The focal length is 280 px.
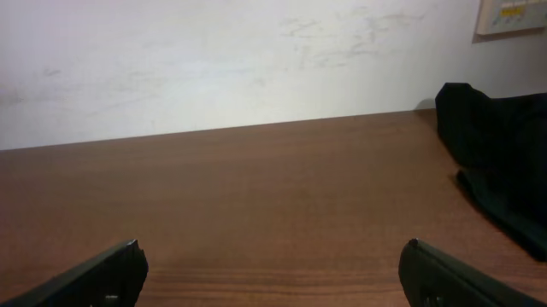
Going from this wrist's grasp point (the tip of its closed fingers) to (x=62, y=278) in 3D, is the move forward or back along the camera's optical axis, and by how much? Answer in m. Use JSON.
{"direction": "back", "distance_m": 0.030}

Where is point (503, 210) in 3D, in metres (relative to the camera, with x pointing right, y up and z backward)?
(0.267, -0.066, -0.314)

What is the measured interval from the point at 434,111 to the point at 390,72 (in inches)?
4.95

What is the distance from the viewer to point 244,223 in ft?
1.185

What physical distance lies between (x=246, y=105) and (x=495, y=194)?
1.507 feet

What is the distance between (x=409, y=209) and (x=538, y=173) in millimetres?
138

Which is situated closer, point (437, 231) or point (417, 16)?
point (437, 231)

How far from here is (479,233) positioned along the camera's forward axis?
0.975 ft

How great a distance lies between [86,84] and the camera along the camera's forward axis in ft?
2.008

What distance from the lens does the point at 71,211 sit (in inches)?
17.24

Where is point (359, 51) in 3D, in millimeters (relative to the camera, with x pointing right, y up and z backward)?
(177, 202, -552)

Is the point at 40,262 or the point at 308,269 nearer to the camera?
the point at 308,269

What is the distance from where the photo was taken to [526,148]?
1.100 feet

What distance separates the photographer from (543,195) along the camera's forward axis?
0.961 feet

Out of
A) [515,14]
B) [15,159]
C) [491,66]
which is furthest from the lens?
[15,159]

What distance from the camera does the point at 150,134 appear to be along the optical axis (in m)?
0.662

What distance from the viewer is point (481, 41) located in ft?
1.743

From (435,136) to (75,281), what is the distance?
544mm

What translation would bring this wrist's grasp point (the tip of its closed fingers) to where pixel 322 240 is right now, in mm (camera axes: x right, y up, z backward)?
(59, -67, -223)

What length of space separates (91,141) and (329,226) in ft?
2.069

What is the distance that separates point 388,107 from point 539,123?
269 millimetres

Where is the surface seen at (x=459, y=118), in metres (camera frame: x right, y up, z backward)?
(0.319, 0.058, -0.466)

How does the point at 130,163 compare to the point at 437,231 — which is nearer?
the point at 437,231

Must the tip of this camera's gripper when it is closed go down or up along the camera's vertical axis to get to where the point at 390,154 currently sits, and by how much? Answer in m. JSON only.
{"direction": "up", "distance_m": 0.031}

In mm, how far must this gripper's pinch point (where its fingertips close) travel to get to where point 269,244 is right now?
241

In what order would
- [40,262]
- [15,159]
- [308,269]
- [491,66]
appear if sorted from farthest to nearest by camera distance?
1. [15,159]
2. [491,66]
3. [40,262]
4. [308,269]

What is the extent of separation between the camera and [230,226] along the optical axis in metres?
0.359
